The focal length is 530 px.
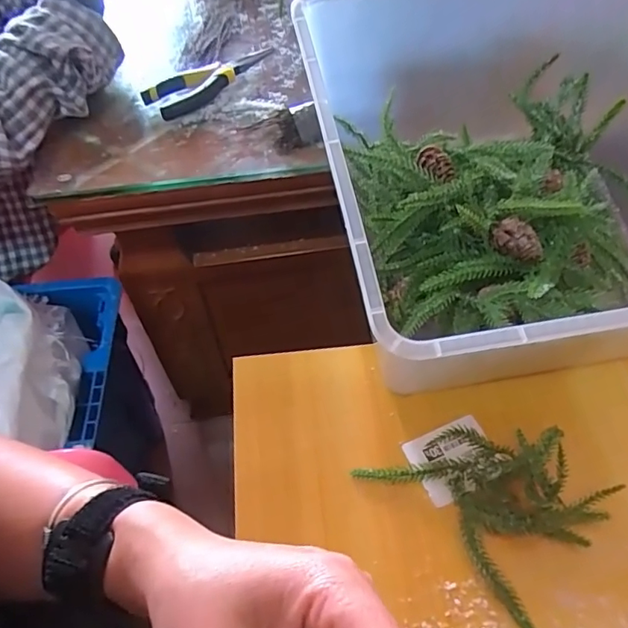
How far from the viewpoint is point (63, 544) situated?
22.4 centimetres

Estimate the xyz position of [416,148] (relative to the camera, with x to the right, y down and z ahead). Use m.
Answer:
(0.074, -0.120, 0.388)

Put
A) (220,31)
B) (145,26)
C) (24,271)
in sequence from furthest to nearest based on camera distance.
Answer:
(145,26), (24,271), (220,31)

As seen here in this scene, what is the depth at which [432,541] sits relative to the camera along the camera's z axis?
13.10 inches

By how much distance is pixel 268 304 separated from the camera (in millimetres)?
704

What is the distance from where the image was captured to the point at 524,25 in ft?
1.460

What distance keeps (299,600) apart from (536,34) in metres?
0.474

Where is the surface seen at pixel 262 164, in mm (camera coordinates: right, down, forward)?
(-50, -145, 520)

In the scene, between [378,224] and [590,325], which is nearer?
[590,325]

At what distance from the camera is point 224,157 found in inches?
20.83

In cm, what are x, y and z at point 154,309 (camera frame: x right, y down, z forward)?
(-20.6, -0.5, 68.3)

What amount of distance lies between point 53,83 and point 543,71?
473 millimetres

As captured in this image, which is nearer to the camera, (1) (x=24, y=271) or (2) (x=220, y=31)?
(2) (x=220, y=31)

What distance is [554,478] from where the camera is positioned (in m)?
0.324

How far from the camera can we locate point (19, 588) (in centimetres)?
24.2

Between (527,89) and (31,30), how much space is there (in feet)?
1.581

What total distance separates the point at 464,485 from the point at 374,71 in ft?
1.154

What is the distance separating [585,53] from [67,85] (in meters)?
0.504

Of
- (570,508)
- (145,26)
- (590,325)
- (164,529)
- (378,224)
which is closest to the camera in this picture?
(164,529)

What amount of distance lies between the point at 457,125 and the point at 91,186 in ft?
1.171

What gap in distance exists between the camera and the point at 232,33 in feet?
2.263

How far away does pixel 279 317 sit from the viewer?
0.721 m

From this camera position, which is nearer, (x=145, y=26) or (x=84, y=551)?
(x=84, y=551)
